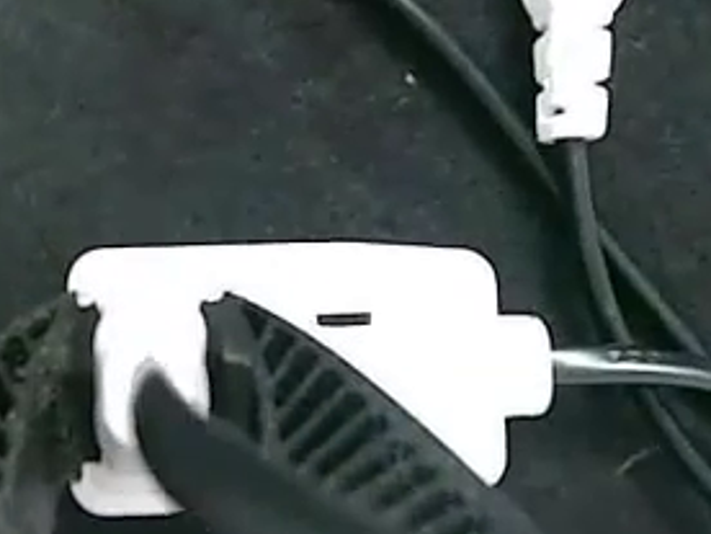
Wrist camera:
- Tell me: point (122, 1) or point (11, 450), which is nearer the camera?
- Point (11, 450)
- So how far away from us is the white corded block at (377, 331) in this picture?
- About 13.2 cm
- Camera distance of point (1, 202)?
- About 14.5 cm
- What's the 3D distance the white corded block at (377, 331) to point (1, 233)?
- About 5.0 cm
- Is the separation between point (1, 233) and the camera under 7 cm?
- Nope
